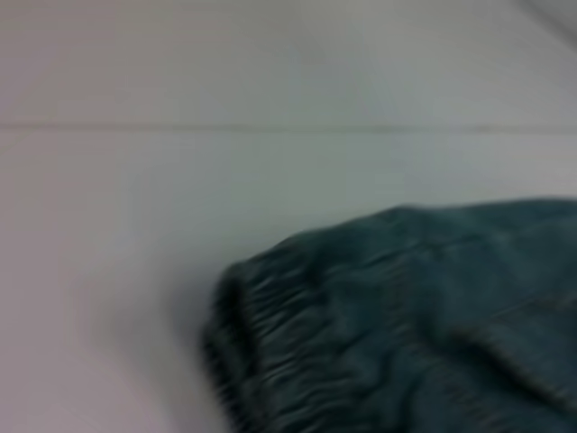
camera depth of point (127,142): 36 centimeters.
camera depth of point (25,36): 40 centimeters.
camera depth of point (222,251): 32 centimeters.
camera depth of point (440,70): 64 centimeters.
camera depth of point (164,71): 43 centimeters.
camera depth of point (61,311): 26 centimeters.
